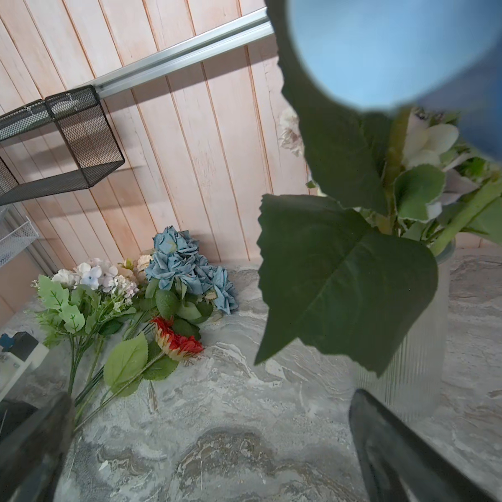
### Would the lens need a shorter focus distance for the broad leaf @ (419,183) than for the vase?
A: yes
B: no
A

### From which side of the photo should a sideways-moving cover start so that the broad leaf stays visible longer than the red bloom, right or left?
A: right
B: left
B

### Suppose the robot picks up the broad leaf, then the red bloom. Which way does its hand move between the picks, right or left?
A: right
B: left
B

### If a pan meant to centre the vase went the wrong way, which edge of the view would the vase drift toward, left or right?
A: right
B: left
A

### If two balls were rolled at equal speed straight from the camera, one to the broad leaf and one to the red bloom, which object would be hit first, the broad leaf or the red bloom?
A: the broad leaf
B: the red bloom
A

### With y pointing up, when moving the mouse from the vase to the broad leaf, is the vertical offset negative or positive?
A: positive
B: negative
A

